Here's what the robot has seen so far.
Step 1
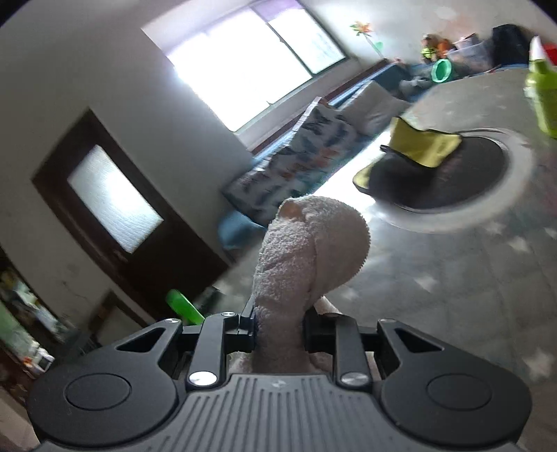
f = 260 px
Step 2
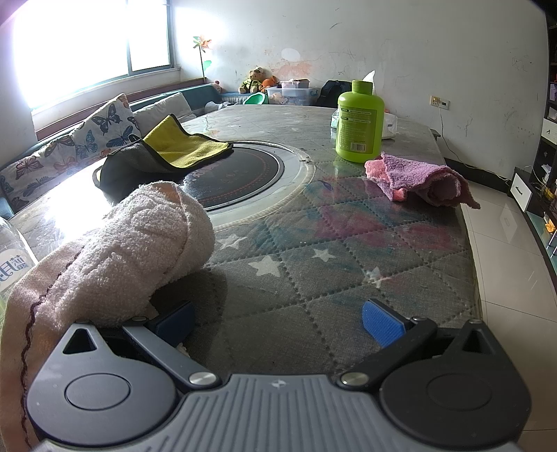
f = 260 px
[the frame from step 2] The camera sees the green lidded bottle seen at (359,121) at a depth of 31 cm.
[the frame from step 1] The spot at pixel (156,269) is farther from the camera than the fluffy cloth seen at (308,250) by 211 cm.
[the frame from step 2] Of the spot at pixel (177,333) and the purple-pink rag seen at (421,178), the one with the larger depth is the purple-pink rag seen at (421,178).
